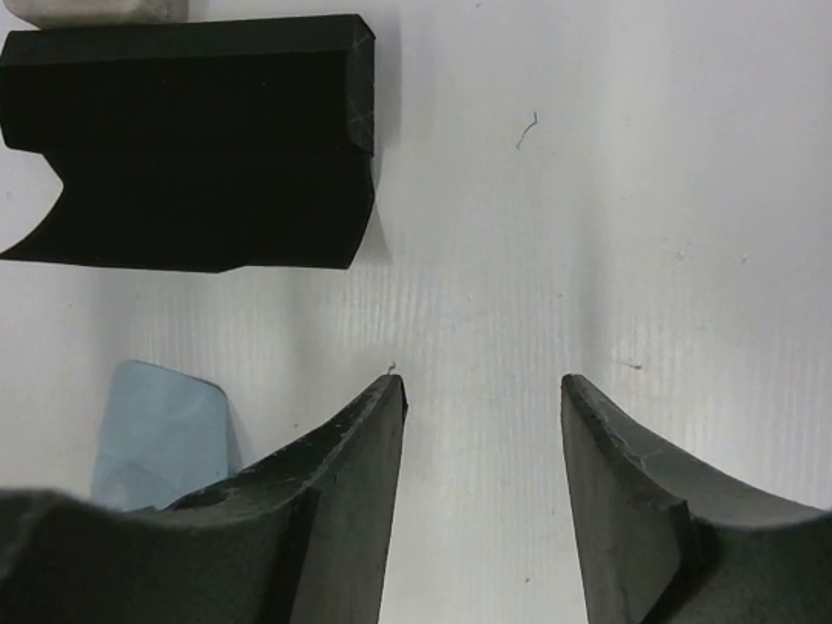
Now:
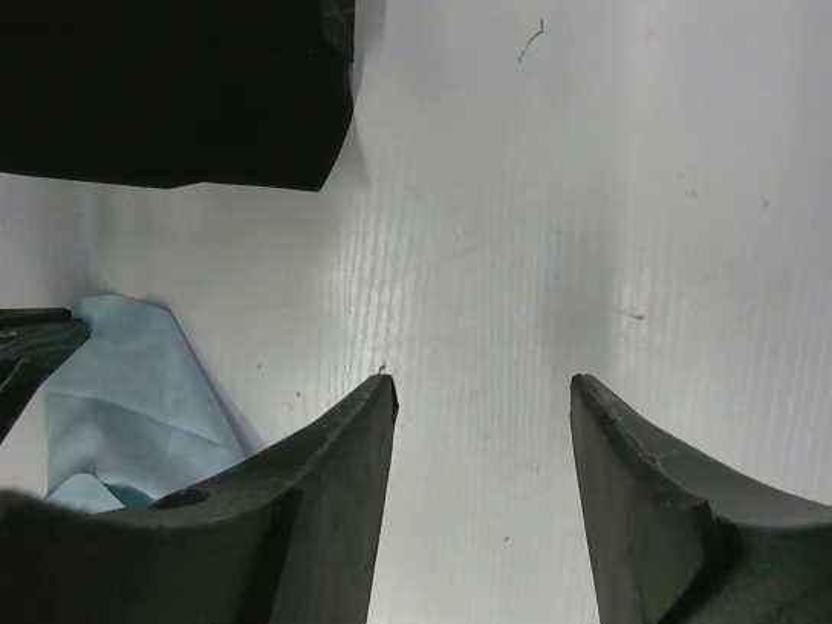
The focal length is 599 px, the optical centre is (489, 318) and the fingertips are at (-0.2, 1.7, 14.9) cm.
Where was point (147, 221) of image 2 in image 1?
[195, 304]
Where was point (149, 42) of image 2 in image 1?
[199, 150]
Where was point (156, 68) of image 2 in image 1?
[205, 171]
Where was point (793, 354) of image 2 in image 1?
[780, 394]
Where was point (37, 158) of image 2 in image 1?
[103, 255]
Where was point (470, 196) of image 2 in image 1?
[479, 266]
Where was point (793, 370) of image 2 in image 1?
[781, 410]
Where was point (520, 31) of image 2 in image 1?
[516, 123]
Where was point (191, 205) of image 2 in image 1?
[235, 290]
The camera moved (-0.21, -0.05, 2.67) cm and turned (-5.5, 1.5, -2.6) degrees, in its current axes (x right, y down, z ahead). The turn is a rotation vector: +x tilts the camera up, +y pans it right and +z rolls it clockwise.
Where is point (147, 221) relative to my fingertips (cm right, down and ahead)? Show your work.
In image 1: (195, 304)
Lens distortion: small
Without the rotation = (195, 304) rotated by (5.5, -1.5, 2.6) degrees = (175, 232)
Disparity in x = 175 - 147 = 28 px
Pixels from centre = 175 - 489 = -314 px
Depth = (focal length * move right - pixels from centre * move ahead) / disparity = (599 * (-0.21) - (-314) * 2.67) / 28 = (-125.79 - (-838.38)) / 28 = 712.59 / 28 = 25.4 cm
Right of the camera: about -14.7 cm
Down from the camera: about -4.2 cm
Offset = (right, down, depth) - fingertips = (-14.7, -4.2, 25.4) - (-0.2, 1.7, 14.9) = (-14.5, -5.9, 10.5) cm
Between the fingers? no
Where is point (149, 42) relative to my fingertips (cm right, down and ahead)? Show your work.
In image 1: (199, 150)
Lens distortion: small
Without the rotation = (199, 150) rotated by (5.5, -1.5, 2.6) degrees = (179, 69)
Disparity in x = 179 - 149 = 30 px
Pixels from centre = 179 - 489 = -310 px
Depth = (focal length * move right - pixels from centre * move ahead) / disparity = (599 * (-0.21) - (-310) * 2.67) / 30 = (-125.79 - (-827.7)) / 30 = 701.91 / 30 = 23.4 cm
Right of the camera: about -13.5 cm
Down from the camera: about -11.0 cm
Offset = (right, down, depth) - fingertips = (-13.5, -11.0, 23.4) - (-0.2, 1.7, 14.9) = (-13.3, -12.7, 8.5) cm
Between the fingers? no
